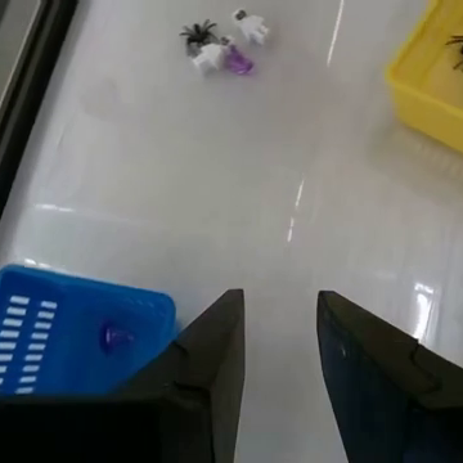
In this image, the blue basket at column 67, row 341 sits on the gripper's left.
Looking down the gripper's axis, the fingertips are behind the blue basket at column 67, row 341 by 14.4 cm.
